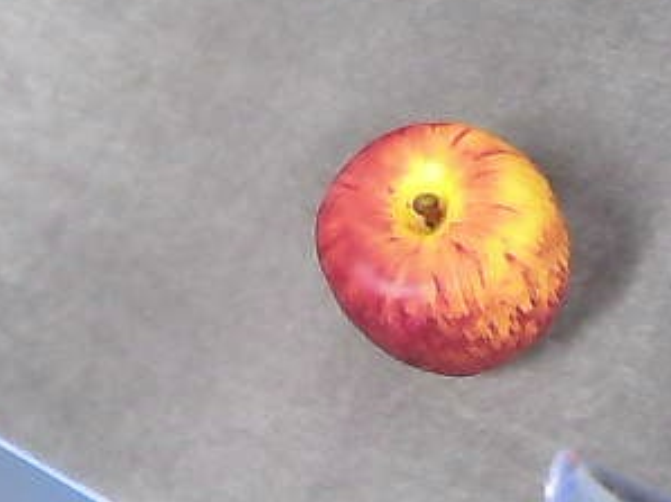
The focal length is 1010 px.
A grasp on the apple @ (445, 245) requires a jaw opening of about 74 millimetres.
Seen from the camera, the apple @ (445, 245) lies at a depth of 275 millimetres.
